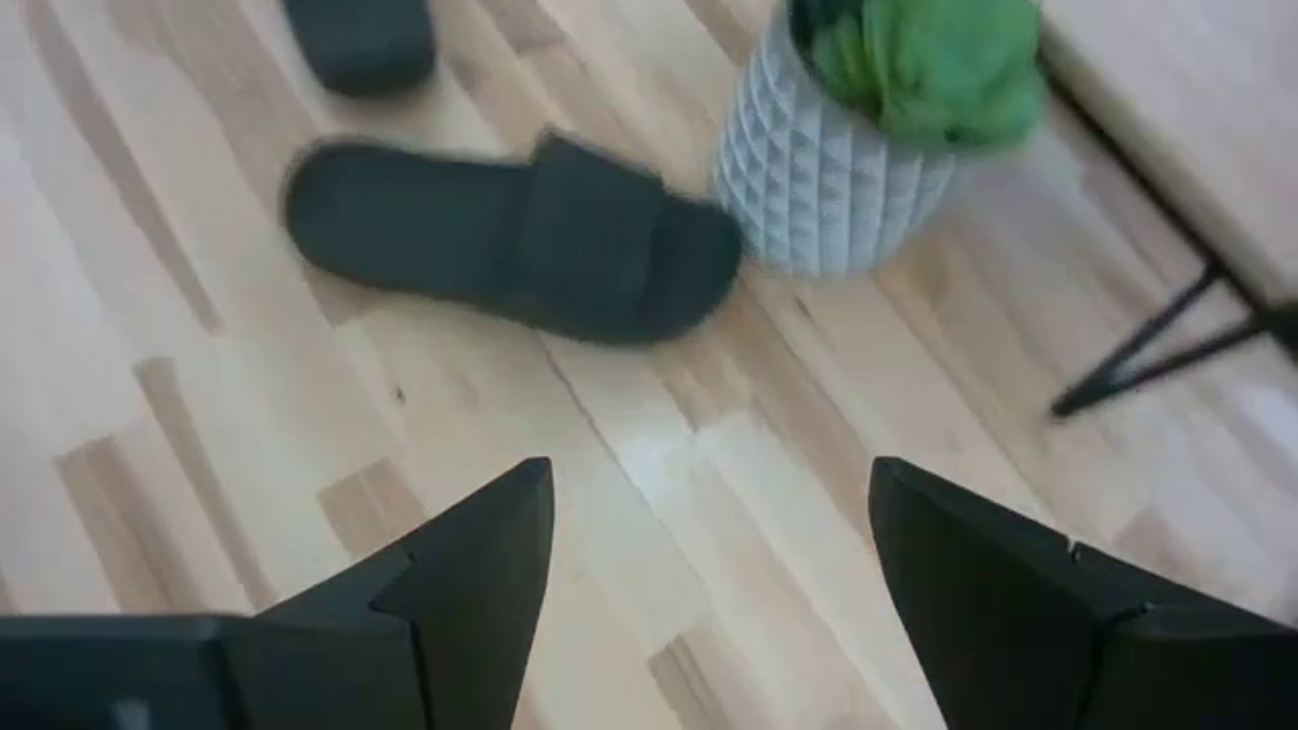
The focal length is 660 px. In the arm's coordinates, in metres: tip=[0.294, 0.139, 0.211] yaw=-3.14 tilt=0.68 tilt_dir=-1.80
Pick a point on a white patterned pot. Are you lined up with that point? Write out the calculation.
White patterned pot: at (842, 163)
Going straight down, the gripper lands at: (585, 542)
Gap right in the picture ≈ 0.104 m
Gap up in the picture ≈ 0.168 m
Picture right, in the arm's axes = (cos(yaw), sin(yaw)) = (cos(-3.14), sin(-3.14)) = (-1.000, -0.002)
Picture up, in the arm's axes = (-sin(yaw), cos(yaw)) = (0.002, -1.000)
Move = gap right × picture right + gap up × picture up = 0.104 × (-1.000, -0.002) + 0.168 × (0.002, -1.000) = (-0.104, -0.168) m
Target = tip + move = (0.294, 0.139) + (-0.104, -0.168) = (0.190, -0.029) m
Length of the move = √((-0.104)² + (-0.168)²) = 0.198 m
Lined up (within 0.02 m)? 0.198 ≥ 0.02, so no
